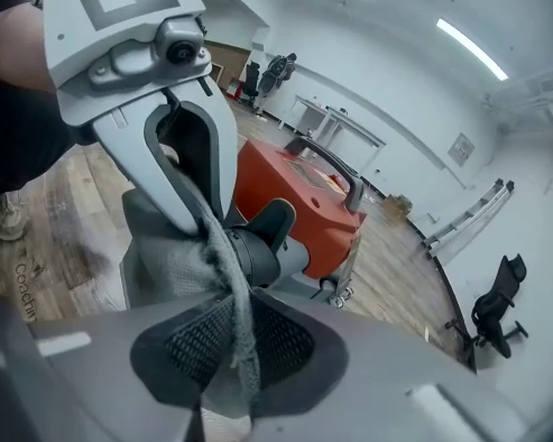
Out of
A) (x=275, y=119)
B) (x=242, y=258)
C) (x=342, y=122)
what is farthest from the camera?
(x=275, y=119)

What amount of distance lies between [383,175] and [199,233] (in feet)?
14.99

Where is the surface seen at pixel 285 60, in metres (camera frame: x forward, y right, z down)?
(2.940, 0.351, -3.647)

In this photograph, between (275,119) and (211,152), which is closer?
(211,152)

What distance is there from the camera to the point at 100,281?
0.947 feet

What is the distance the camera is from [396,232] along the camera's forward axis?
2.36 meters

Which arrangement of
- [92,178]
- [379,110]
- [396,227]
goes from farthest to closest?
[379,110], [396,227], [92,178]

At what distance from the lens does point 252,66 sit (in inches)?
125.16

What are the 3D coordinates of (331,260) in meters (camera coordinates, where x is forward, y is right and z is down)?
(0.195, 0.064, 0.046)

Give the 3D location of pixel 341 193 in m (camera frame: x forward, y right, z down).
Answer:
(0.270, 0.106, -0.043)

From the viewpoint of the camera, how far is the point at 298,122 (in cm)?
371.8

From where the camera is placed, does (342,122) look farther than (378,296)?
Yes

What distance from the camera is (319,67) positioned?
308.5cm

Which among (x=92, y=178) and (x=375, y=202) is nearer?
(x=92, y=178)

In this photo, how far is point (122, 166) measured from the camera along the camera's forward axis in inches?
2.69

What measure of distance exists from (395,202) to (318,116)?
253.6 centimetres

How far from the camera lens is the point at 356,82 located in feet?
9.83

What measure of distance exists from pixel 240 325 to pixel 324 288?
0.479 ft

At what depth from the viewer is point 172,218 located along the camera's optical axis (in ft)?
0.31

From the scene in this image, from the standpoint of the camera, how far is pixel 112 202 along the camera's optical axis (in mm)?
431

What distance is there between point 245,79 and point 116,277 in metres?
5.02

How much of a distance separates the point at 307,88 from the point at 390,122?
2.08 metres

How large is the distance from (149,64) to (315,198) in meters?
0.18
